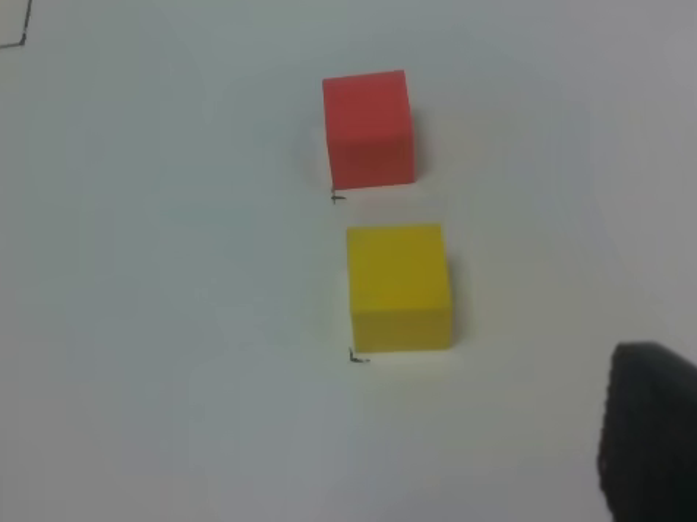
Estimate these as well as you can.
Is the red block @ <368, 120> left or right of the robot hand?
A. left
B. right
B.
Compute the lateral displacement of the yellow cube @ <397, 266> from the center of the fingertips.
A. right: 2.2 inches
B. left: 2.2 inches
A.
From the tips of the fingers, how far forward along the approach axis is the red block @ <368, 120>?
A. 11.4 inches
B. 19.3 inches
A.
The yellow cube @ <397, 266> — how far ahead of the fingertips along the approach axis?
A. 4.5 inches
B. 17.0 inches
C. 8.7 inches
C.
